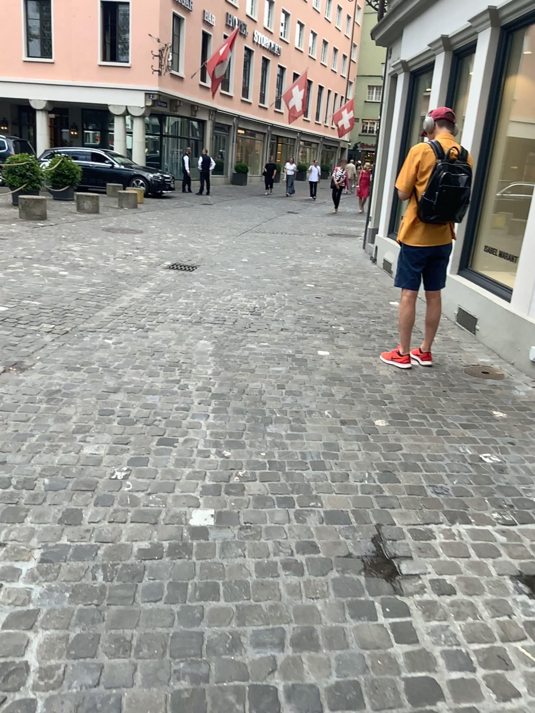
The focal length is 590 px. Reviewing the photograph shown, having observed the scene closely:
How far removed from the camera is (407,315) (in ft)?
13.5

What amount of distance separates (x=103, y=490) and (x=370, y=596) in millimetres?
1157

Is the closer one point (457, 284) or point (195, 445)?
point (195, 445)

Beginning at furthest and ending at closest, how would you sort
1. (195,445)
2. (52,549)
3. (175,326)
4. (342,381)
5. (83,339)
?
(175,326) → (83,339) → (342,381) → (195,445) → (52,549)

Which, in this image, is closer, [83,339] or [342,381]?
[342,381]

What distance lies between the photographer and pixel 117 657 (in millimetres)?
1633

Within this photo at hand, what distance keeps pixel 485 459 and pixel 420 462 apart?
34 centimetres

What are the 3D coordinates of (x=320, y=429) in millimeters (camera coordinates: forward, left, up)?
(3121, -284, -422)

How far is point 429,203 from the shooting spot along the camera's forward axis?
12.4 ft

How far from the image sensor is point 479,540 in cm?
223

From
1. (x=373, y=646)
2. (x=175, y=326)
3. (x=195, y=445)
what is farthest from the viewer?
(x=175, y=326)

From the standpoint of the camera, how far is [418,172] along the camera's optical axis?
377 cm

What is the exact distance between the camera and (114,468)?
2.61 metres

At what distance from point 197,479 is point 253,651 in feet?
3.19

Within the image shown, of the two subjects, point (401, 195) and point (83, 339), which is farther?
point (83, 339)

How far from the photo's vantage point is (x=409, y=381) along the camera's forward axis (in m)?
3.91

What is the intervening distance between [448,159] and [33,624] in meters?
3.36

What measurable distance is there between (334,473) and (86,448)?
1156mm

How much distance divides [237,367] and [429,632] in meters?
2.42

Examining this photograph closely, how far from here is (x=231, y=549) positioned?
2117 mm

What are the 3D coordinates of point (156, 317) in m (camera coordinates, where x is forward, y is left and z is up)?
(5.00, 0.93, 0.26)

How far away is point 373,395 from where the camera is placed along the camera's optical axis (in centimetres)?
362

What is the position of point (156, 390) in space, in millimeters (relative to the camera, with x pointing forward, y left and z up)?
(3508, 652, -244)
